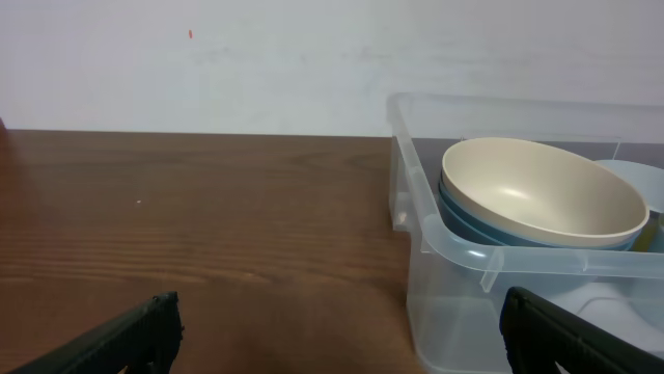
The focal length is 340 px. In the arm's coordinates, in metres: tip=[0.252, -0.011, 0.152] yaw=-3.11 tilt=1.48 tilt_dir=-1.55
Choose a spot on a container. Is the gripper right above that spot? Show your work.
Container: at (586, 275)
Spot straight below the gripper: below the picture
Offset right in the picture ≈ 0.141 m
Offset up in the picture ≈ 0.066 m
Picture right, in the arm's axes = (cos(yaw), sin(yaw)) = (cos(-3.11), sin(-3.11)) = (-1.000, -0.032)
Picture up, in the arm's axes = (-sin(yaw), cos(yaw)) = (0.032, -1.000)
Move = offset right * picture right + offset up * picture up = 0.141 * (-1.000, -0.032) + 0.066 * (0.032, -1.000) = (-0.139, -0.071) m
New position = tip + move = (0.252, -0.011) + (-0.139, -0.071) = (0.113, -0.082) m
Distance to move = sqrt((-0.139)^2 + (-0.071)^2) = 0.156 m
Lined up (within 0.02 m)? 0.156 >= 0.02, so no
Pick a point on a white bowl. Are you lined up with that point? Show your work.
White bowl: at (526, 185)
Spot straight below the gripper: below the picture
Offset right in the picture ≈ 0.219 m
Offset up in the picture ≈ 0.252 m
Picture right, in the arm's axes = (cos(yaw), sin(yaw)) = (cos(-3.11), sin(-3.11)) = (-1.000, -0.032)
Picture up, in the arm's axes = (-sin(yaw), cos(yaw)) = (0.032, -1.000)
Move = offset right * picture right + offset up * picture up = 0.219 * (-1.000, -0.032) + 0.252 * (0.032, -1.000) = (-0.211, -0.259) m
New position = tip + move = (0.252, -0.011) + (-0.211, -0.259) = (0.041, -0.270) m
Distance to move = sqrt((-0.211)^2 + (-0.259)^2) = 0.334 m
Lined up (within 0.02 m)? 0.334 >= 0.02, so no
